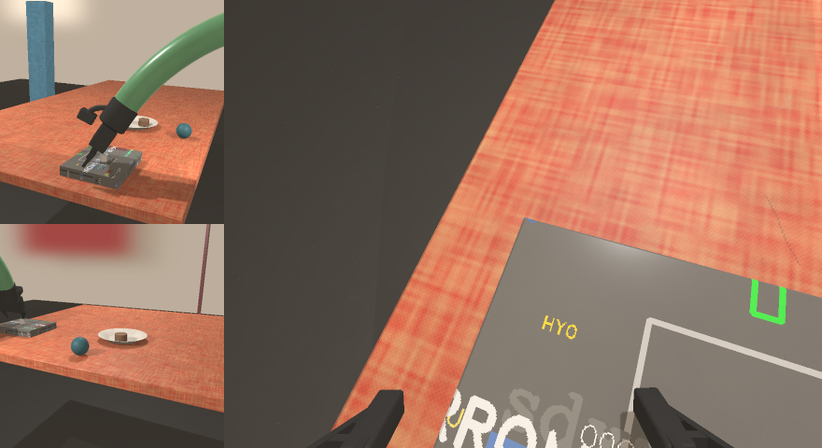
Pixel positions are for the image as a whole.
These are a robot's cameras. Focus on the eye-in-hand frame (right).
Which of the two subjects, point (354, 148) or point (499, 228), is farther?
point (354, 148)

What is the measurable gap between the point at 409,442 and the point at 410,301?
0.05m

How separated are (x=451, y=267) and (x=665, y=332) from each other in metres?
0.09

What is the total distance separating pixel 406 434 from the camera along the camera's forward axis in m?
0.12

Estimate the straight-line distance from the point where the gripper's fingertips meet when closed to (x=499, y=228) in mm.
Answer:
81

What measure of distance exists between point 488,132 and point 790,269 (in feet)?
0.50

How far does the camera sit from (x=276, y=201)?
1074mm

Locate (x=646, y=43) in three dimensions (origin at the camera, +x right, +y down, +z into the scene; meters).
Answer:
(0.075, -0.109, 0.196)

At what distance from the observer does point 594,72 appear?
19.1 cm

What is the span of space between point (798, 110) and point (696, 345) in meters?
0.14

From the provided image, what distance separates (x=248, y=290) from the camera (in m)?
0.94

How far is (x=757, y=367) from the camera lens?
3.71 inches

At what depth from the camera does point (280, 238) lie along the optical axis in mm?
1006

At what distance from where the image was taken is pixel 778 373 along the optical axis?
93 mm

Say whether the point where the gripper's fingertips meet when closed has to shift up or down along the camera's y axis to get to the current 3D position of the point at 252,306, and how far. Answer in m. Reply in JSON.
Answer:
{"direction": "down", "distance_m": 0.186}

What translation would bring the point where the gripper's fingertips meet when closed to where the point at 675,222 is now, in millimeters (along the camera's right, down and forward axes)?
(69, -48, 57)

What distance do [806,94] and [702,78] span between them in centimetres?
5.0

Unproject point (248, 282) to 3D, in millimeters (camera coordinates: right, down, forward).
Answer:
(-804, 171, 951)

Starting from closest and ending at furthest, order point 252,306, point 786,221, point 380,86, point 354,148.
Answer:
point 786,221 < point 252,306 < point 354,148 < point 380,86

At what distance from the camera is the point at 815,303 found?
100 millimetres

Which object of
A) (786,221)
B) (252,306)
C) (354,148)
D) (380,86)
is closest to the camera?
(786,221)

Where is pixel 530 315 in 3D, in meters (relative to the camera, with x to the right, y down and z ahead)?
(0.003, 0.031, 0.109)

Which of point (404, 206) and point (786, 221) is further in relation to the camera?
point (404, 206)

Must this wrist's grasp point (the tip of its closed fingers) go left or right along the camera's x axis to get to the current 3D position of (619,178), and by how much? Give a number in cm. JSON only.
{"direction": "right", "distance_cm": 4.8}

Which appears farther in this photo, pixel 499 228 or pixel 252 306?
pixel 252 306

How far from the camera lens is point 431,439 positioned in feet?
0.39

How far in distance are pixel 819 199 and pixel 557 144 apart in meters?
0.12
